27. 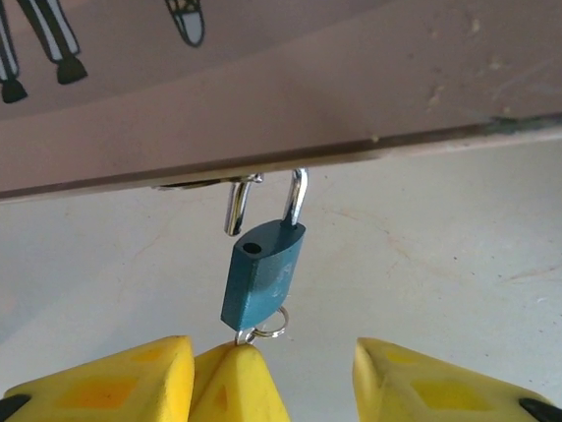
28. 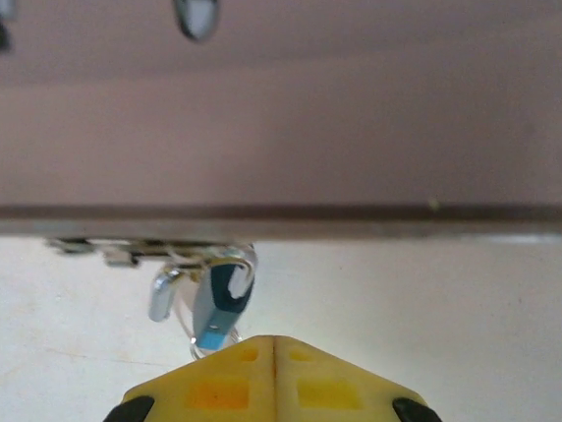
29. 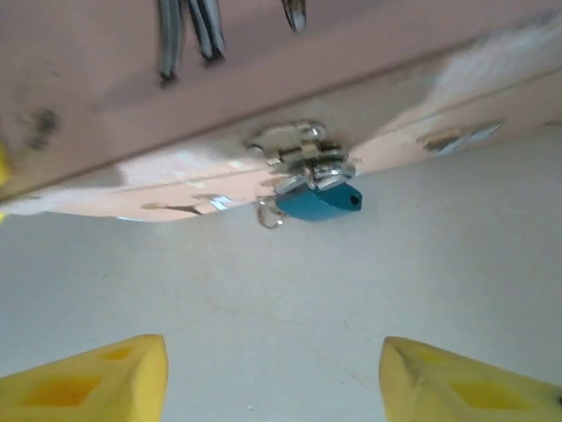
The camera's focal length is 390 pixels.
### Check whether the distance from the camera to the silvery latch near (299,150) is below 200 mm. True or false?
True

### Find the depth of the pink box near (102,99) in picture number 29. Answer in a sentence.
It's about 114 mm away.

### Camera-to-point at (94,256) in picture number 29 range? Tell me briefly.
228 mm, roughly.

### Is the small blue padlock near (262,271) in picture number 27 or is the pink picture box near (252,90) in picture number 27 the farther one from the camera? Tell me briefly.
Looks like the small blue padlock.

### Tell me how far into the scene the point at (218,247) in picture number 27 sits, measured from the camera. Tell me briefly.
Estimated at 176 mm.

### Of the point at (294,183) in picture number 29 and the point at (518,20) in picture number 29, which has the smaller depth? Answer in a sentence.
The point at (518,20) in picture number 29 sits closer.

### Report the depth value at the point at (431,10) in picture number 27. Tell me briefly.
About 37 mm from the camera.

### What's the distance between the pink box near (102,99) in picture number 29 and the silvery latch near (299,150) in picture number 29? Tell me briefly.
About 62 mm apart.

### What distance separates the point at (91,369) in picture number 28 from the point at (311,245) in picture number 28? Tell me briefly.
Close to 88 mm.

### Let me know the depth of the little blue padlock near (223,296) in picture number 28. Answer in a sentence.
I'd estimate 108 mm.

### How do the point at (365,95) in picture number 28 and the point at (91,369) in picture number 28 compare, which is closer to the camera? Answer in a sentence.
It looks like the point at (365,95) in picture number 28 is nearer.

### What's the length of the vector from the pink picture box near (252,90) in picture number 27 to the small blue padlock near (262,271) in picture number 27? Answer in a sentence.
It's about 56 mm.

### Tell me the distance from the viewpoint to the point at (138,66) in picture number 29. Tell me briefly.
Roughly 108 mm.

